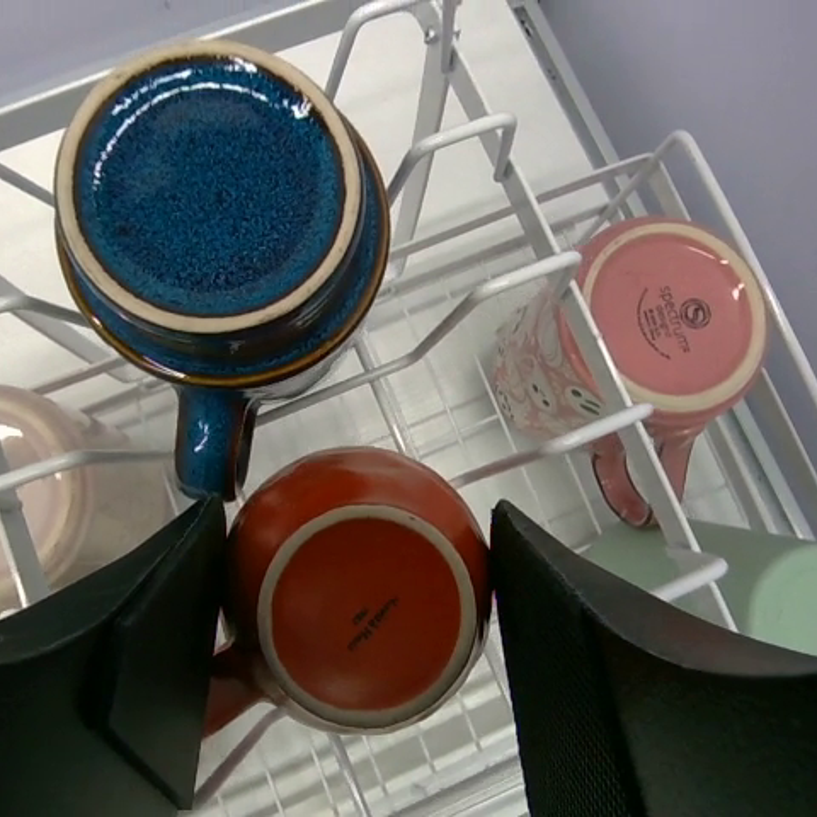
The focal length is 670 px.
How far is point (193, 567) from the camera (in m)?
0.108
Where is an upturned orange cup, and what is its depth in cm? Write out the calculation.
Pixel: (359, 588)
Endpoints: (360, 446), (360, 732)
Size in the image = 732 - 446 = 286 px
True size ≈ 5.2 cm
Distance = focal length × true size / size in the image = 670 × 5.2 / 286 = 12.2 cm
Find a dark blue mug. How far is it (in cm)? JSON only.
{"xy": [220, 188], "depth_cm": 10.9}
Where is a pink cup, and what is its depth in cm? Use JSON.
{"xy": [662, 324], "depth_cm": 26.1}
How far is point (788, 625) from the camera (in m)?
0.229
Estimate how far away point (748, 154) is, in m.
0.382
